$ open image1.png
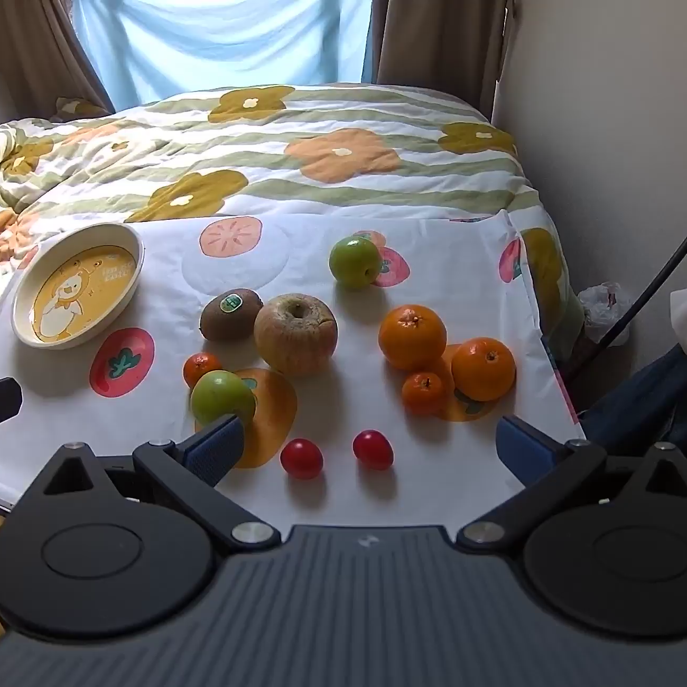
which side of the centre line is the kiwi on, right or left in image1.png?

left

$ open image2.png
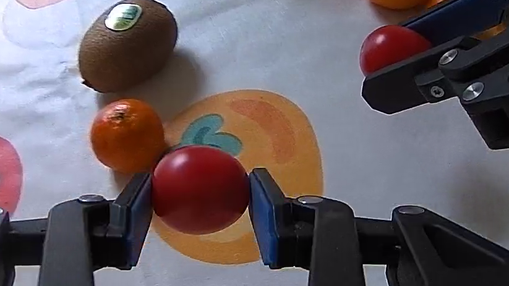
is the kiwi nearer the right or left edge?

left

